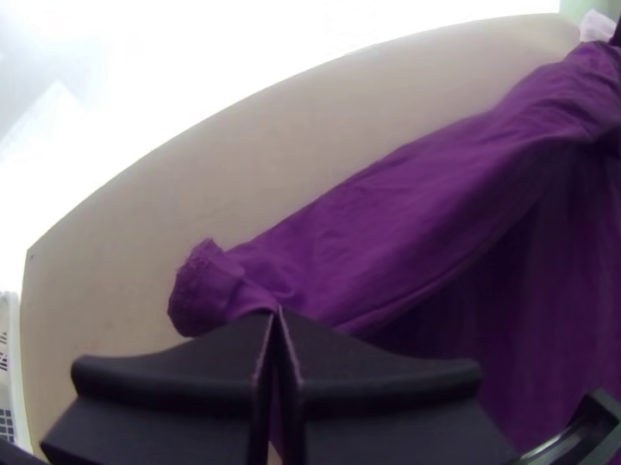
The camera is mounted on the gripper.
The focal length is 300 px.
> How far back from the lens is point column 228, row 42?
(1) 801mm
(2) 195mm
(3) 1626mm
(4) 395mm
(4) 395mm
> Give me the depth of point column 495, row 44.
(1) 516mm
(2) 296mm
(2) 296mm
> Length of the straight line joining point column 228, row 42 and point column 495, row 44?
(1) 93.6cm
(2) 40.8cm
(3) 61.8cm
(2) 40.8cm
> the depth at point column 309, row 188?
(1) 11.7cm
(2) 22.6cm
(2) 22.6cm
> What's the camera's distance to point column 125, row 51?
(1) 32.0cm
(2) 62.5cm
(1) 32.0cm
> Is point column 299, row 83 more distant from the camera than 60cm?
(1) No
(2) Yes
(1) No
